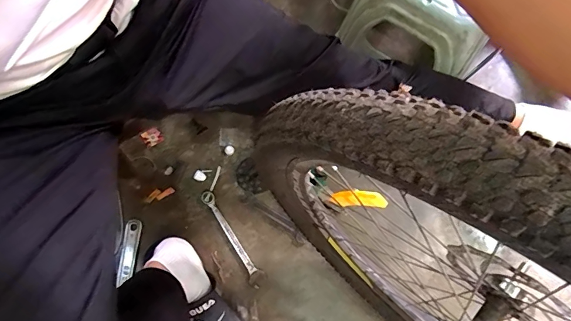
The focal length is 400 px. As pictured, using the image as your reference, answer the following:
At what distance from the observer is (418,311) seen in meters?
0.69

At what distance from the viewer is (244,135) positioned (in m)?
0.85

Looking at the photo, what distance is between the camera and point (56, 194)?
1.291ft

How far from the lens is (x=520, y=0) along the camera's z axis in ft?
0.56

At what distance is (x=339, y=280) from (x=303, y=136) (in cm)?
55.3

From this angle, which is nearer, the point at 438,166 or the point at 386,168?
the point at 438,166

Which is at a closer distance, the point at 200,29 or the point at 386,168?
the point at 386,168

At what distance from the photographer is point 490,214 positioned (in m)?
0.20

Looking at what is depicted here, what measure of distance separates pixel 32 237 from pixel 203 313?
360mm

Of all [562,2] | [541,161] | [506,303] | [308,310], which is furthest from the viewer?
[308,310]

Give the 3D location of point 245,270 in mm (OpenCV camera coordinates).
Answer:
(-78, 215, 784)

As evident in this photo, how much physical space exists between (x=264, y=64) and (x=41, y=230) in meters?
0.34

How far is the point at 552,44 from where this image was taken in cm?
16.9

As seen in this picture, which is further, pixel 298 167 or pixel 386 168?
pixel 298 167

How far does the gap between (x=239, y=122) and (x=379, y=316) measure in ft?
1.56

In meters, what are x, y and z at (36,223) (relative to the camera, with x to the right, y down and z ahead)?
(-0.231, 0.059, 0.374)

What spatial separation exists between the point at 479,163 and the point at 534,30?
65mm

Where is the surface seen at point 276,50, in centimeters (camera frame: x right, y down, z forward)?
(-1.2, -15.9, 57.8)

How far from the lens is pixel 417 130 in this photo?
8.98 inches

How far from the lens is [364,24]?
0.78 meters

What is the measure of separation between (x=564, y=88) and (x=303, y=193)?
1.334 feet

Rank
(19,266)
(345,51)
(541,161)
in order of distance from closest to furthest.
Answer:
(541,161) → (19,266) → (345,51)

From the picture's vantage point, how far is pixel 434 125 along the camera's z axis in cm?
22.4
